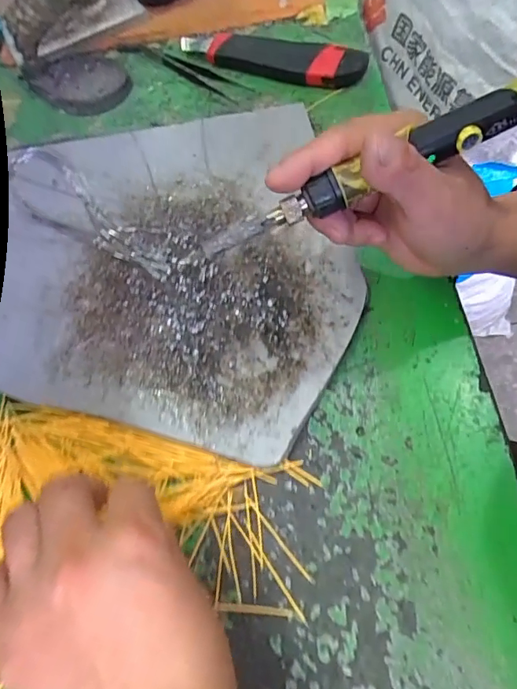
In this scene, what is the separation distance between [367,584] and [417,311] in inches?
6.43

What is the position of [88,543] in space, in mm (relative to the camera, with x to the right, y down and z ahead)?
(-62, 73, 177)

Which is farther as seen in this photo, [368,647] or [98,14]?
[98,14]

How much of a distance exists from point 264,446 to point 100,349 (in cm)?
11.9

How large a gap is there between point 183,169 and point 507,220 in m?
0.231

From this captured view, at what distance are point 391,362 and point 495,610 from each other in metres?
0.135

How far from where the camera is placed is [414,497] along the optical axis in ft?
0.834

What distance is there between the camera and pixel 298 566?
242 mm

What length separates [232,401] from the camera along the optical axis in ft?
0.900

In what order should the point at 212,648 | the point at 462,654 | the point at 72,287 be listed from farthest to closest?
the point at 72,287 → the point at 462,654 → the point at 212,648

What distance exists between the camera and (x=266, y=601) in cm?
23.6

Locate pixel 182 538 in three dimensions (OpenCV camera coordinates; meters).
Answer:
(-0.039, 0.100, 0.249)

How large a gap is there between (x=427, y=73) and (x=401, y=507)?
468 mm

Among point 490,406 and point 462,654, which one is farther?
point 490,406

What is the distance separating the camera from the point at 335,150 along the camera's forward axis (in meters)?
0.213

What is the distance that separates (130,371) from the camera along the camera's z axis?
0.288 meters

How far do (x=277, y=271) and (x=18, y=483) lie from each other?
0.197 metres

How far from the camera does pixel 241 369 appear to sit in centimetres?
28.4

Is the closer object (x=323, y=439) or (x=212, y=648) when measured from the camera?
(x=212, y=648)

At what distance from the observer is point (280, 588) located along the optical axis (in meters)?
0.238

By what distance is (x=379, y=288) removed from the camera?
0.319 metres

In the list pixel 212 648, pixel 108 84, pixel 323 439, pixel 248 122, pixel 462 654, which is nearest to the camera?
pixel 212 648

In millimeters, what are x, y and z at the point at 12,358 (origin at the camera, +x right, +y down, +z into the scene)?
(-151, 8, 296)
